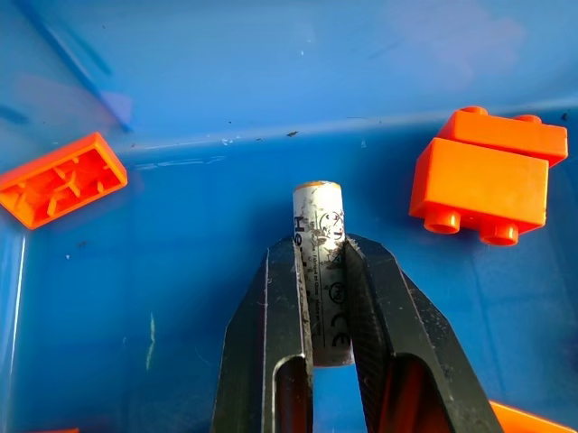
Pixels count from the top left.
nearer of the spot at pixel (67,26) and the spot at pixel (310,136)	the spot at pixel (67,26)
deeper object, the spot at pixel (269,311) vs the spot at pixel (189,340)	the spot at pixel (189,340)
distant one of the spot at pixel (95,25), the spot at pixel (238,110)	the spot at pixel (238,110)
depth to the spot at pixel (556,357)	10 centimeters
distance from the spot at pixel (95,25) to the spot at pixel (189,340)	8 centimeters
